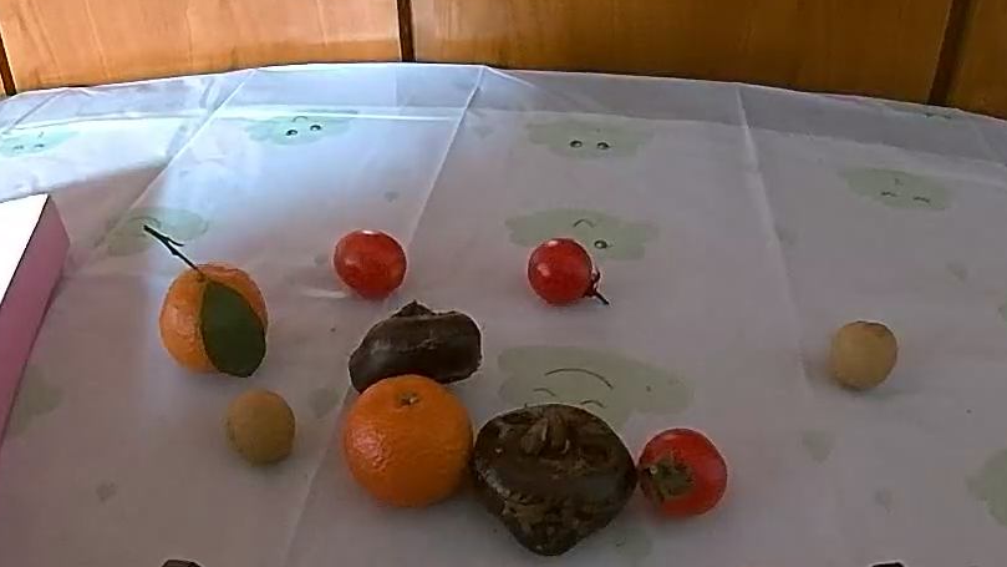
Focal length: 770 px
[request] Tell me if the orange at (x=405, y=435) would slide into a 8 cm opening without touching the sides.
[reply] Yes.
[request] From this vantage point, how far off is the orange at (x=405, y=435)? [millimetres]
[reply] Approx. 213 mm.
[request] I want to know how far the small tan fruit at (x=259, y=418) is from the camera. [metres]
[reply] Approx. 0.233 m.
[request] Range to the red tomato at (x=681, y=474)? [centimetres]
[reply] Approx. 21.8 cm.
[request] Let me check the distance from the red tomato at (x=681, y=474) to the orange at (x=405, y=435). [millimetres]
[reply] Approx. 80 mm.
